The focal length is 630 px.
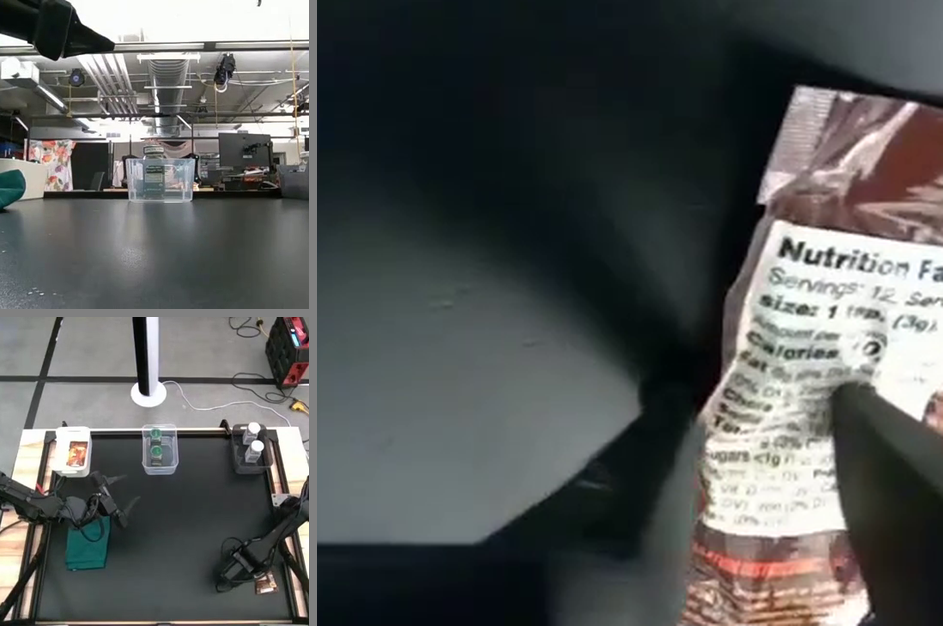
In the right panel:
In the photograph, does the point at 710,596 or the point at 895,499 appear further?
the point at 710,596

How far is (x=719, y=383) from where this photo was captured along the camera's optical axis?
0.097 m

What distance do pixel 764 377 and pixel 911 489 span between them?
0.101 feet

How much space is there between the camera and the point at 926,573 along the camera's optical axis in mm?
66

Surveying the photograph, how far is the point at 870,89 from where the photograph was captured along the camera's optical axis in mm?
72

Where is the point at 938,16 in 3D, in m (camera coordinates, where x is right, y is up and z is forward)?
(0.033, 0.032, 0.064)

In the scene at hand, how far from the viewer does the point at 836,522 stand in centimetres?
11.6

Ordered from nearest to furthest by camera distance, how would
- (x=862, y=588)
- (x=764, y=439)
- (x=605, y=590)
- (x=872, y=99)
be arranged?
(x=605, y=590) < (x=872, y=99) < (x=764, y=439) < (x=862, y=588)

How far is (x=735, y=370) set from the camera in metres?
0.095

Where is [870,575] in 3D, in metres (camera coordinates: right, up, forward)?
(0.034, -0.037, 0.084)

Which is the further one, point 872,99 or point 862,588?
point 862,588

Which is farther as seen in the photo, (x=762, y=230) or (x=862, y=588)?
(x=862, y=588)

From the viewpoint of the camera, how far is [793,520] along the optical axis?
0.372 feet

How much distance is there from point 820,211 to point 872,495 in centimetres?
3.9

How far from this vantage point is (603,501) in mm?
67

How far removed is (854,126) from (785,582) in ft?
0.299

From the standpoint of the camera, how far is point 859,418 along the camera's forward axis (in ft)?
0.285

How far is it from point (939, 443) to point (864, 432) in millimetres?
11

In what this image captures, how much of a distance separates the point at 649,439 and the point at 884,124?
49 millimetres

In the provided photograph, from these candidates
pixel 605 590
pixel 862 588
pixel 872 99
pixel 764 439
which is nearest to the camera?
pixel 605 590

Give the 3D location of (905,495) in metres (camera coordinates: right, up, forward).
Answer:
(0.033, -0.022, 0.071)

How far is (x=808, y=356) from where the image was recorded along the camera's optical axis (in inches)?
3.70
